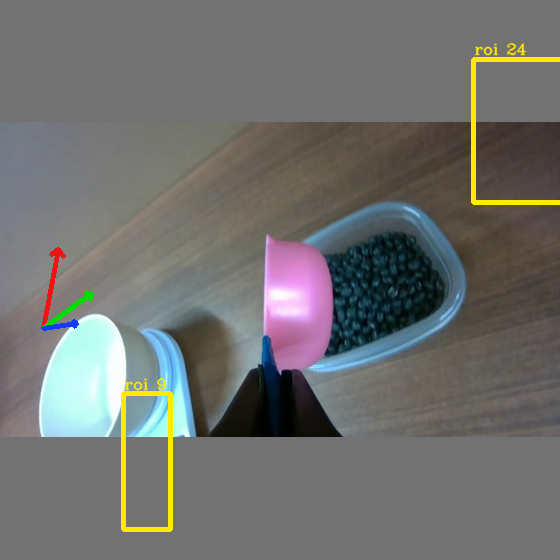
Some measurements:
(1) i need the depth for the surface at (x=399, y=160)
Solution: Relative to the camera, the surface at (x=399, y=160) sits at a depth of 326 mm.
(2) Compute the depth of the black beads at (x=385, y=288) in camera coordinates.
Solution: In camera coordinates, the black beads at (x=385, y=288) has a depth of 245 mm.
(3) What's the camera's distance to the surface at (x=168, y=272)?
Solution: From the viewpoint of this photo, the surface at (x=168, y=272) is 467 mm away.
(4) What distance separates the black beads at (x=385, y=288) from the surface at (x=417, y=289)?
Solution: The segment joining the black beads at (x=385, y=288) and the surface at (x=417, y=289) has a length of 25 mm.
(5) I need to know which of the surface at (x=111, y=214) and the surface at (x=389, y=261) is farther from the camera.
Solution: Between the surface at (x=111, y=214) and the surface at (x=389, y=261), the one lying at greater depth is the surface at (x=111, y=214).
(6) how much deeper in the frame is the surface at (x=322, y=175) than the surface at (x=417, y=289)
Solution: The front-to-back separation from the surface at (x=417, y=289) back to the surface at (x=322, y=175) is 136 mm.
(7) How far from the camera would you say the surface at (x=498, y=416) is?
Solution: The distance between the lens and the surface at (x=498, y=416) is 227 mm.
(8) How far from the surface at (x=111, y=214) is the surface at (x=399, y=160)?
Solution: distance from the surface at (x=399, y=160) to the surface at (x=111, y=214) is roughly 511 mm
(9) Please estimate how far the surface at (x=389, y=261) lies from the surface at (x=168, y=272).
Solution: A string stretched from the surface at (x=389, y=261) to the surface at (x=168, y=272) would measure 352 mm.
